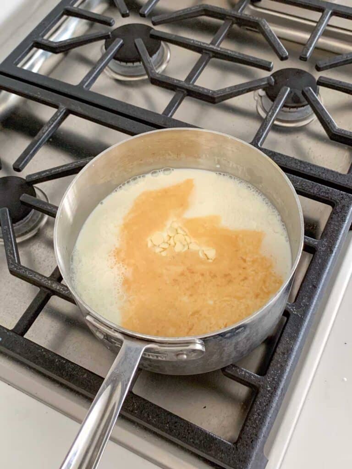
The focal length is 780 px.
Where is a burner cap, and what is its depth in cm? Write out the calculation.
Position in the image: (129, 40)
Endpoints: (105, 45), (160, 40)
Size in the image = sqrt((160 - 105)^2 + (45 - 40)^2) = 55 px
True size: about 6.4 cm
Depth = focal length * true size / size in the image = 780 * 6.4 / 55 = 90.8 cm
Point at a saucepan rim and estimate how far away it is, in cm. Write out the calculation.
Position in the image: (187, 337)
Endpoints: (57, 262), (303, 241)
Size in the image = sqrt((303 - 57)^2 + (262 - 241)^2) = 247 px
True size: about 19.6 cm
Depth = focal length * true size / size in the image = 780 * 19.6 / 247 = 61.9 cm
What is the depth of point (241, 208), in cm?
77.7
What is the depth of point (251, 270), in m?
0.721
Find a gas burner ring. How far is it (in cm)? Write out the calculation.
Position in the image: (285, 111)
Endpoints: (254, 99), (313, 120)
Size in the image = sqrt((313 - 254)^2 + (120 - 99)^2) = 63 px
True size: about 6.9 cm
Depth = focal length * true size / size in the image = 780 * 6.9 / 63 = 85.4 cm
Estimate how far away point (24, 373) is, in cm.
73.1
